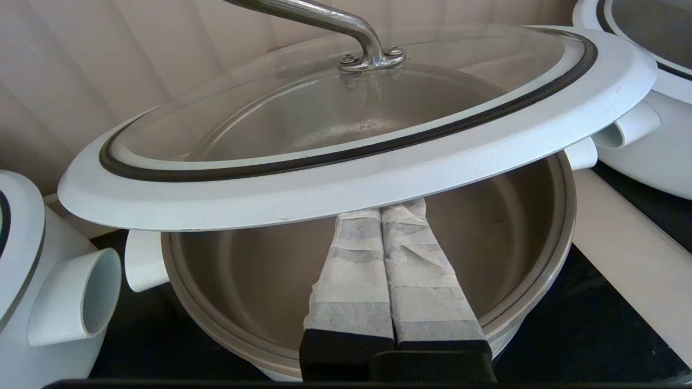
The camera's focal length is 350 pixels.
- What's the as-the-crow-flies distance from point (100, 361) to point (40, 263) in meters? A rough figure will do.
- 0.11 m.
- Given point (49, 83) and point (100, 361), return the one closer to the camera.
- Point (100, 361).
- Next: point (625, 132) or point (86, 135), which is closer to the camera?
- Point (625, 132).
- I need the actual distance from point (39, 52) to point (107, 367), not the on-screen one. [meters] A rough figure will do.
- 0.32 m.
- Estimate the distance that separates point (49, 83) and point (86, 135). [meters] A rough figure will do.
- 0.07 m.
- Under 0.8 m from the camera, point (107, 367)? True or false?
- True.
